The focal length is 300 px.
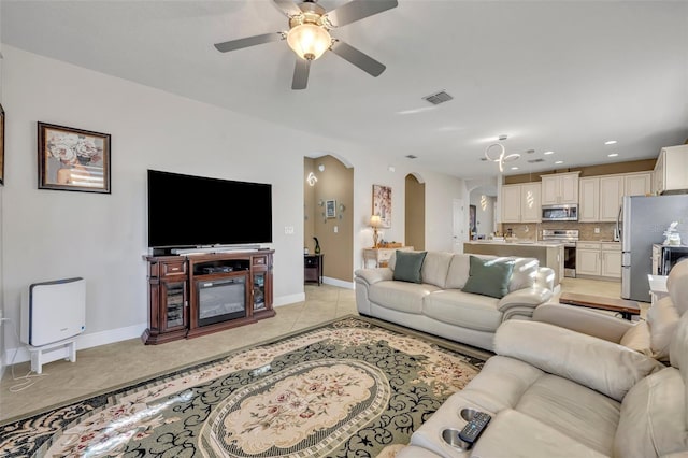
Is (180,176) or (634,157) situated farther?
(634,157)

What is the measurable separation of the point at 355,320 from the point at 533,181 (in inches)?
285

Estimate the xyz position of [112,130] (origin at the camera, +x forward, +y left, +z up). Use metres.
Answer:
(3.09, 2.42, 1.03)

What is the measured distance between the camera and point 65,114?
2.85 metres

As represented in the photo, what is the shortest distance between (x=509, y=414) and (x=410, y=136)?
457 cm

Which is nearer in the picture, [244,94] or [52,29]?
[52,29]

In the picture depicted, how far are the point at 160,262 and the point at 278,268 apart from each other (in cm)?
170

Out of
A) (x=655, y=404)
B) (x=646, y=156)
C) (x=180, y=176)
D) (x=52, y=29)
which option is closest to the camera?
(x=655, y=404)

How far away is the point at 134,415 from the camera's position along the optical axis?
189 centimetres

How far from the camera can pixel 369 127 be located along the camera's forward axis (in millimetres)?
4574

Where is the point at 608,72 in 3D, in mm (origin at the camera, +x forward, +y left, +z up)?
(2938, -2627, 1550)

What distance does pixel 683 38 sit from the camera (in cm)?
238

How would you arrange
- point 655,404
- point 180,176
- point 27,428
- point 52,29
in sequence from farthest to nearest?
1. point 180,176
2. point 52,29
3. point 27,428
4. point 655,404

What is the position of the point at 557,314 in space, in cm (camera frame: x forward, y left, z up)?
(207, -149, -60)

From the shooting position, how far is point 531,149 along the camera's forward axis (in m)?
5.84

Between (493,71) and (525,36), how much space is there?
0.54 metres

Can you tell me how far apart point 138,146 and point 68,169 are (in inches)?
25.6

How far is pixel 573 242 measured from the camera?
7.21m

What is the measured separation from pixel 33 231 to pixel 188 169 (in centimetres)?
150

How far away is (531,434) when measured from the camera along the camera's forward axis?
3.09 feet

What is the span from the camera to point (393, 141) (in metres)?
5.33

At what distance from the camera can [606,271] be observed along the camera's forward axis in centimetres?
670

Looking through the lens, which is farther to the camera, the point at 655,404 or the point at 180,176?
the point at 180,176
